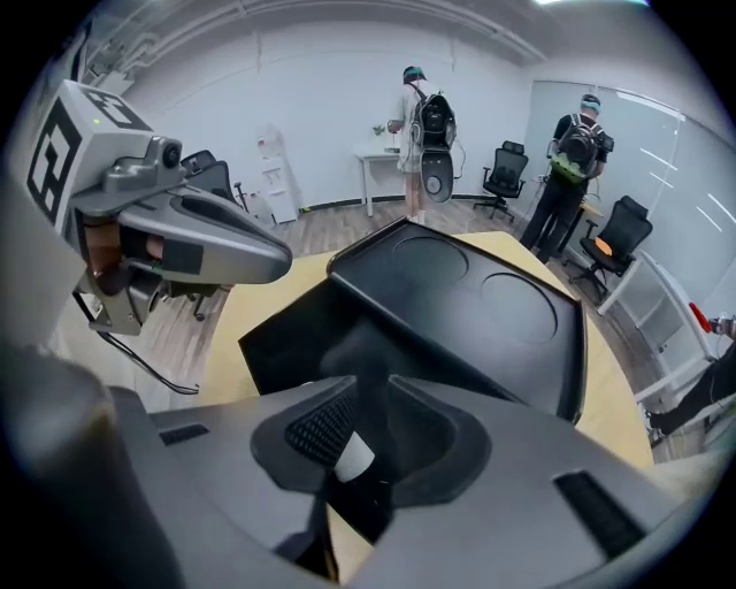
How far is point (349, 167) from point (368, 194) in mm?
619

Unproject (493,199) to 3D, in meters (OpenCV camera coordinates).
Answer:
(2.398, -1.853, 2.802)

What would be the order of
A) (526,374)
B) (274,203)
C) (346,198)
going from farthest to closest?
(346,198), (274,203), (526,374)

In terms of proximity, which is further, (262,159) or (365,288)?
(262,159)

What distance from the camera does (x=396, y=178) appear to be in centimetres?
242.1

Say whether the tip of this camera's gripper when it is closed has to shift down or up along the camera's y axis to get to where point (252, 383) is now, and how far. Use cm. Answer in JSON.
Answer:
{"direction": "down", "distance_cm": 5.4}

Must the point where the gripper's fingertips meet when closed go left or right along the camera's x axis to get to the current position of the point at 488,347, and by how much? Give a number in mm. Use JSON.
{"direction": "right", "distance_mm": 94}

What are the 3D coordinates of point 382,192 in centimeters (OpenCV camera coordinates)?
(15.3, -160.7, 256.3)

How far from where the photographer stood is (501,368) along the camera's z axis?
0.337ft

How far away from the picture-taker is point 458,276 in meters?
0.16

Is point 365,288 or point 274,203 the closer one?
point 365,288

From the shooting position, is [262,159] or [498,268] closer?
[498,268]

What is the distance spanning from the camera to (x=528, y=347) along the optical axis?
0.11 m

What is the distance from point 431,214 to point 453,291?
2485 millimetres

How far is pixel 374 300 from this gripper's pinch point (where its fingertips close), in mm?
63

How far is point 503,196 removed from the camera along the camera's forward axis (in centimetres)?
201.1

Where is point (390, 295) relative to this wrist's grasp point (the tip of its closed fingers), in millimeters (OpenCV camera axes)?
(22, -51, 45)

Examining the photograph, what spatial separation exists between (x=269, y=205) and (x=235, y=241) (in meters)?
2.79

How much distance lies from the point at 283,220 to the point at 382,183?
1625mm

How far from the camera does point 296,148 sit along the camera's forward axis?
1861 millimetres

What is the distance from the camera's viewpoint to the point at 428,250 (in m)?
0.19

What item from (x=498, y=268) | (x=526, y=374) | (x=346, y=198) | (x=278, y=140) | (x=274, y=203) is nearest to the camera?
(x=526, y=374)

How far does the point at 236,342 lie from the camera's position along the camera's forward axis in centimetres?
20.1

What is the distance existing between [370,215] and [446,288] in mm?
2419

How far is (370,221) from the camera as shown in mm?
2190

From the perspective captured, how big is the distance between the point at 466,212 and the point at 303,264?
2848 millimetres

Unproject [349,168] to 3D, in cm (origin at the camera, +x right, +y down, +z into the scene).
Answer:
(-34.6, -181.4, 221.2)
